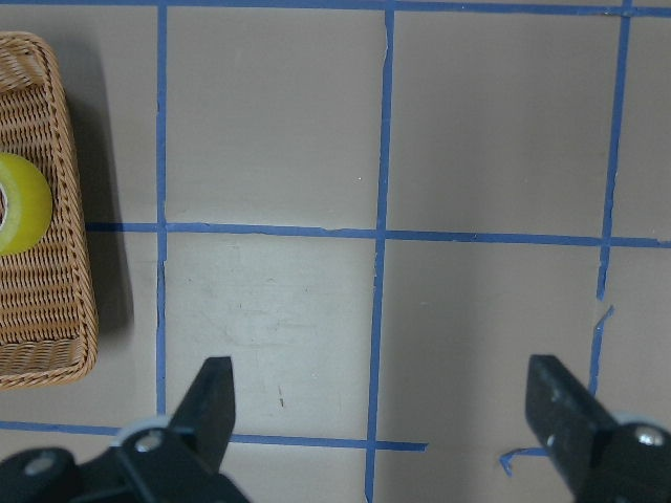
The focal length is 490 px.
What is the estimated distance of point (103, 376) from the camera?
54.9cm

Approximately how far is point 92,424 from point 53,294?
0.508ft

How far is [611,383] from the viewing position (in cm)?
53.1

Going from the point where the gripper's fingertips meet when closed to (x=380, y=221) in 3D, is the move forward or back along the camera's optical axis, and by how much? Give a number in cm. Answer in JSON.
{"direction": "forward", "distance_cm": 36.1}

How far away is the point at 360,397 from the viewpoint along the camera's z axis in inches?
21.32

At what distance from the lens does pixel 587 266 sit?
518 millimetres

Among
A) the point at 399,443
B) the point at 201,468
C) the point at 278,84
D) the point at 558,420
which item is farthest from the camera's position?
the point at 399,443

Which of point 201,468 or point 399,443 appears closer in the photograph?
point 201,468

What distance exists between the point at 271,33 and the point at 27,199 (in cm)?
29.2

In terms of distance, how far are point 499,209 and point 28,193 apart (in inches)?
18.61

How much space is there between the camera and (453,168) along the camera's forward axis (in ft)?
1.678

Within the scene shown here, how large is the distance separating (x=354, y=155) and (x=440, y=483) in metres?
0.376

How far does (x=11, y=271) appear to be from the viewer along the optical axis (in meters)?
0.530

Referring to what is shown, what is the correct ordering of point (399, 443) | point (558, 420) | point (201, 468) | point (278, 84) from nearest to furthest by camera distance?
point (201, 468), point (558, 420), point (278, 84), point (399, 443)

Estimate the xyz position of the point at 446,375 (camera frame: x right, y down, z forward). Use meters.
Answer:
(0.111, 0.138, 0.536)

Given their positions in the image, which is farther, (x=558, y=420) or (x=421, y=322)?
(x=421, y=322)

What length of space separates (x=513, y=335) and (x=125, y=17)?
52.8 centimetres

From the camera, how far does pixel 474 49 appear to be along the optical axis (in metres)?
0.498

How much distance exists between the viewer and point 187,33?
505 millimetres

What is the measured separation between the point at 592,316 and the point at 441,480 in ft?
0.803

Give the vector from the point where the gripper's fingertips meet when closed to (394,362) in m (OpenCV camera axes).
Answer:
(0.044, 0.084, 0.377)

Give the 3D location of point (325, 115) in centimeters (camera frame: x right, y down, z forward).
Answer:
(-1.9, -13.9, 51.0)

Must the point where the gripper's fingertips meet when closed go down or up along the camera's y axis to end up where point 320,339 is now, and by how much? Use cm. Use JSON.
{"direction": "down", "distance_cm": 5.9}

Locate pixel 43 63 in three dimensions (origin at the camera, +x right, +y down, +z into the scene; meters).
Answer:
(-0.280, -0.174, 0.454)

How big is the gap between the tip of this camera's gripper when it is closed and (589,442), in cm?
6.7

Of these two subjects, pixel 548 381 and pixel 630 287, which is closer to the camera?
pixel 548 381

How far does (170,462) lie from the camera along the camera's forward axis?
0.092 metres
